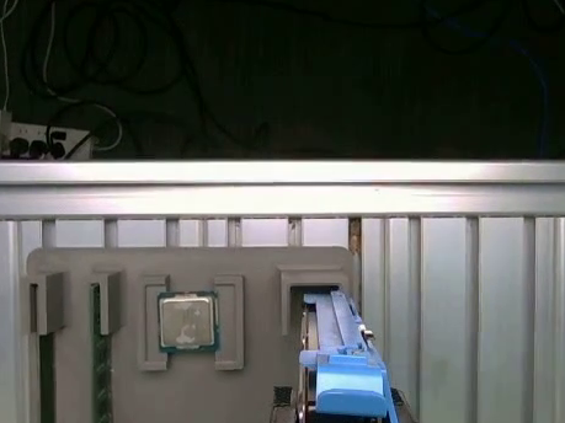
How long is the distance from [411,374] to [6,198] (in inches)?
11.42

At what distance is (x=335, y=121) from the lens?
3.782 ft

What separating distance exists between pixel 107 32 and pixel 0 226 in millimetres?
967

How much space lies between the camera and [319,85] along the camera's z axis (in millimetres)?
1153

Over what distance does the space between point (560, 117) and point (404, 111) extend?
1.287 feet

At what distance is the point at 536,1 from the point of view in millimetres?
1147

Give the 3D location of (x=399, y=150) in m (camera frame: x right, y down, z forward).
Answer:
(0.280, -0.146, 1.152)

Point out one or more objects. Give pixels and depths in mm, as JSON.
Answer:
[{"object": "grey tray", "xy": [248, 412], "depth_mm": 311}, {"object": "square processor chip", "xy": [188, 322], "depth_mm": 301}, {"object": "disk", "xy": [344, 405], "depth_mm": 123}]

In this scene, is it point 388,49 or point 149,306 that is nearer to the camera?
point 149,306

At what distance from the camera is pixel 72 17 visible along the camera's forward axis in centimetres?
116.3

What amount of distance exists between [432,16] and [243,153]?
1.839ft

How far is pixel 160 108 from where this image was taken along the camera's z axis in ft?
3.798

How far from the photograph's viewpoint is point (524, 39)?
1151mm

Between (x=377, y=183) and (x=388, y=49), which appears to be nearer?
(x=377, y=183)

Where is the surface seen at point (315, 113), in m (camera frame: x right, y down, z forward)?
(0.080, -0.231, 1.153)

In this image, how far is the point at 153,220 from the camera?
0.322m

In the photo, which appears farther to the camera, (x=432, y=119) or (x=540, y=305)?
(x=432, y=119)

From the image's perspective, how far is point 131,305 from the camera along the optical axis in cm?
31.0
